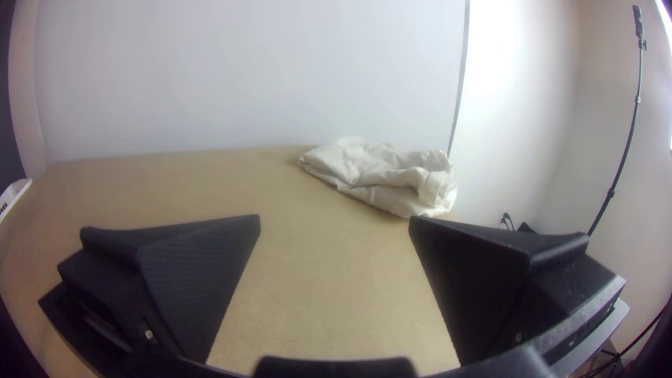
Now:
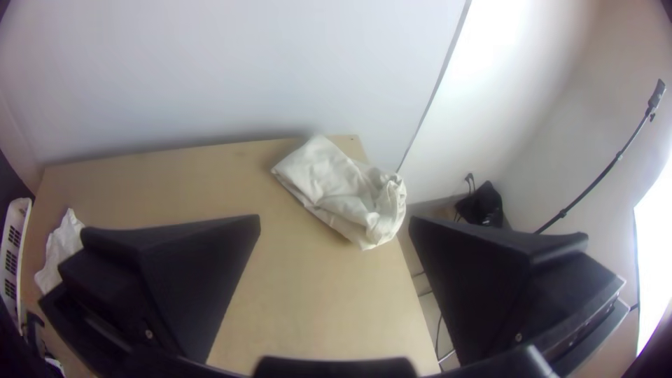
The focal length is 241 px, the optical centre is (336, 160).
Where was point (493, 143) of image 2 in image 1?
[522, 171]
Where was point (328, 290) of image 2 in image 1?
[376, 272]
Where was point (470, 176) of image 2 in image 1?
[507, 216]
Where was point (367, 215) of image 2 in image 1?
[417, 168]
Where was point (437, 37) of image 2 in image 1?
[447, 51]
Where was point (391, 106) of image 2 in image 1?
[418, 127]
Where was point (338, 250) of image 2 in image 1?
[384, 228]
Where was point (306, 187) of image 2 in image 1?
[340, 167]
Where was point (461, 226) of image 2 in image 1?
on the gripper
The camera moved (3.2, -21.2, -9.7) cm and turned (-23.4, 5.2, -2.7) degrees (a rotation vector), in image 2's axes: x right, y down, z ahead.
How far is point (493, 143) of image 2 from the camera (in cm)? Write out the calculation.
Same point in image 1: (522, 171)
Lens distortion: too large to triangulate
Estimated depth ~ 108.9 cm
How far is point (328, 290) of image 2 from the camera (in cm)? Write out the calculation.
Same point in image 1: (376, 272)
Lens distortion: too large to triangulate
Estimated depth ~ 38.3 cm
